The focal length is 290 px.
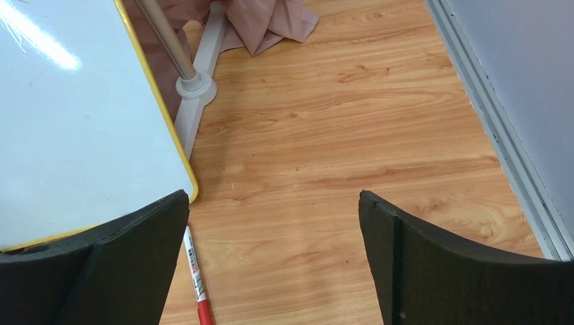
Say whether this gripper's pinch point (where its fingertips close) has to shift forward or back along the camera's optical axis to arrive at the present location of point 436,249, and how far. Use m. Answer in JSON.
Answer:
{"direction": "back", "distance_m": 0.072}

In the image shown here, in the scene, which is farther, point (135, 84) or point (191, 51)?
point (191, 51)

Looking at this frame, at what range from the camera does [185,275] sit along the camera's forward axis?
35.7 cm

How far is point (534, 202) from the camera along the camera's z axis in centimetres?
37.0

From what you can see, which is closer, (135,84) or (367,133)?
(135,84)

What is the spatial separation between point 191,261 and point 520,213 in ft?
1.340

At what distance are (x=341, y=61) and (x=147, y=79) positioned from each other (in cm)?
30.6

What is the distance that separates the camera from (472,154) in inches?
15.37

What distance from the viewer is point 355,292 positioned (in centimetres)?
33.4

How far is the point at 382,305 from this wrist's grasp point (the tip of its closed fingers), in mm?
68

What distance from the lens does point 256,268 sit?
354mm

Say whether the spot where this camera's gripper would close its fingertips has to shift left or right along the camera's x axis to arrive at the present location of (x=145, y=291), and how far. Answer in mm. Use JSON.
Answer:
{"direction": "left", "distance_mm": 44}

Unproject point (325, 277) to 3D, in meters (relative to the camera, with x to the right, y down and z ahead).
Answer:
(0.048, 0.139, 0.343)

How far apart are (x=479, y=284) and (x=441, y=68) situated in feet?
1.571

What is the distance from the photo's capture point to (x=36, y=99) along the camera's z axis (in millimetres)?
285

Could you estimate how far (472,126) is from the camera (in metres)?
0.407

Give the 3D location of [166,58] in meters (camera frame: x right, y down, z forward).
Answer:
(-0.182, -0.158, 0.447)

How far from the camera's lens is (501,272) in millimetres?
52

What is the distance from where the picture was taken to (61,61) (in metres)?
0.273

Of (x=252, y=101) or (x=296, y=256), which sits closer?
(x=296, y=256)

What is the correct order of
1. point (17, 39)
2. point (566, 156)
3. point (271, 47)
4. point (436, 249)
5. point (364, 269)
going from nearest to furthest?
point (436, 249) → point (17, 39) → point (364, 269) → point (566, 156) → point (271, 47)

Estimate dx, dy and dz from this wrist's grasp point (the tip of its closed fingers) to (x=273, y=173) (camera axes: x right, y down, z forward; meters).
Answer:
(-0.009, -0.002, 0.254)

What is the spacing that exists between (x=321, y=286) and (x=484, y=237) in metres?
0.205

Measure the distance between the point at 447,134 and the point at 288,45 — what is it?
29.0 centimetres

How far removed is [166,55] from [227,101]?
0.115 meters

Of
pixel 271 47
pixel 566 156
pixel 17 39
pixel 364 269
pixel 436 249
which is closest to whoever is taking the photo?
pixel 436 249

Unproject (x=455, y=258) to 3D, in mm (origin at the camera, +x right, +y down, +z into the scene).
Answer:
(40, 23, 67)
